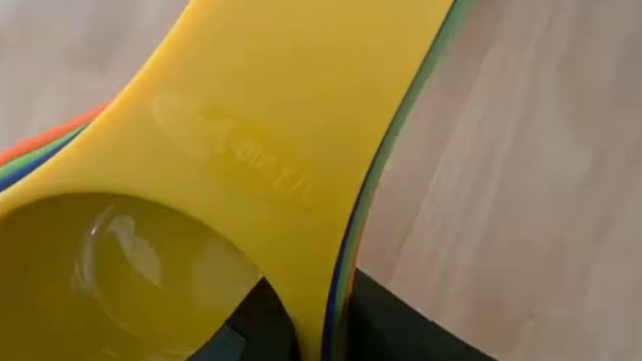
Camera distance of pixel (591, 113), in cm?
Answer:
Roughly 17.7 centimeters.
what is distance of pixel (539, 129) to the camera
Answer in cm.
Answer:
Pixel (539, 129) sits about 17.8 centimeters away.
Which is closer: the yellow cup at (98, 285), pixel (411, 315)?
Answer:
Pixel (411, 315) is closer to the camera.
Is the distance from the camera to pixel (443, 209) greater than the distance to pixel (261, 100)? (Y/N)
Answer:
Y
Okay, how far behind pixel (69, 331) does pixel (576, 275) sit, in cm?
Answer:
By about 6.3 centimeters.
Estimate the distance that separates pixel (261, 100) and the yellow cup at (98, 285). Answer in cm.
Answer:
Somewhere around 7.0 centimeters.
